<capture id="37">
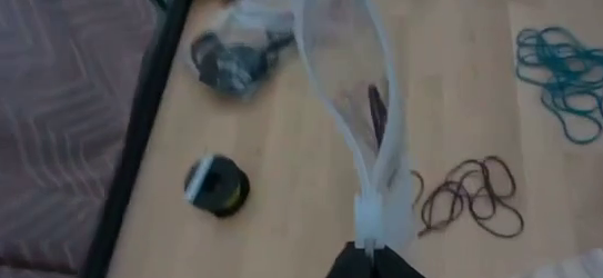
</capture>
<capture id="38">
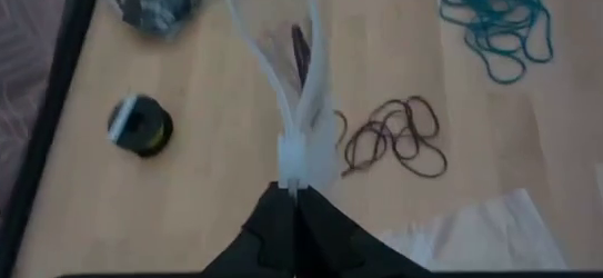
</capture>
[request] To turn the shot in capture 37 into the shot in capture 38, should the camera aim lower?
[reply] yes
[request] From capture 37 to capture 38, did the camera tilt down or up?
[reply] down
